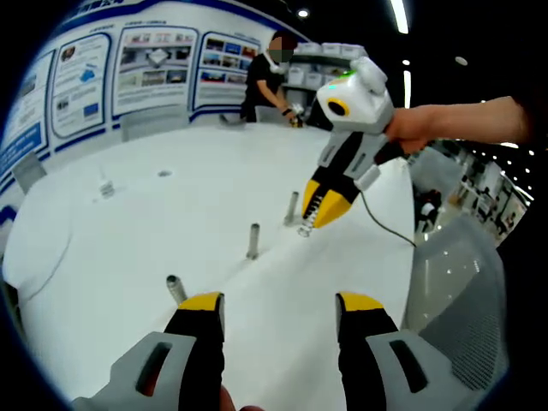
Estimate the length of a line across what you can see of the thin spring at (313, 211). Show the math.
True size ≈ 5.2 cm
Edges: (302, 236), (320, 197)
Apparent size = √((320 − 302)² + (236 − 197)²) = 43 px
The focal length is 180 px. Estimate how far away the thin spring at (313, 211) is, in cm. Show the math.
Distance from the camera = focal length × true size / apparent size = 180 × 5.2 / 43 = 21.8 cm
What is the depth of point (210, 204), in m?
0.346
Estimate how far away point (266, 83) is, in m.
1.227
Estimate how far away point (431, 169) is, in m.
0.965
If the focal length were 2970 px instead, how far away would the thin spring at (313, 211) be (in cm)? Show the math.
Distance from the camera = focal length × true size / apparent size = 2970 × 5.2 / 43 = 359.2 cm
